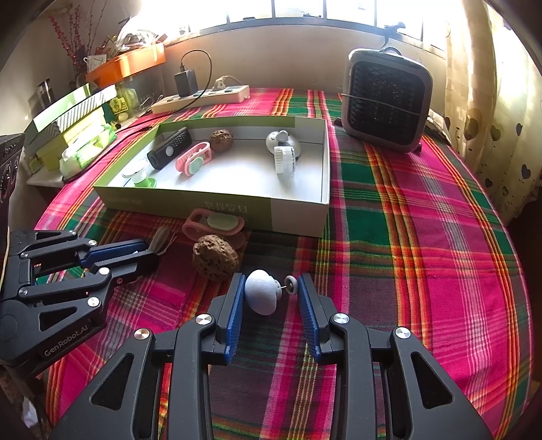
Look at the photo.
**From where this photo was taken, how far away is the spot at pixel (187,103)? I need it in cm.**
39.4 cm

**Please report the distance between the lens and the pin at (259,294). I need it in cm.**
10.2 cm

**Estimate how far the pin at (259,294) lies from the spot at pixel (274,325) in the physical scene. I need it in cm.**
2.8 cm

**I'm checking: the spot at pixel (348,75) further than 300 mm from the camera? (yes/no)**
no

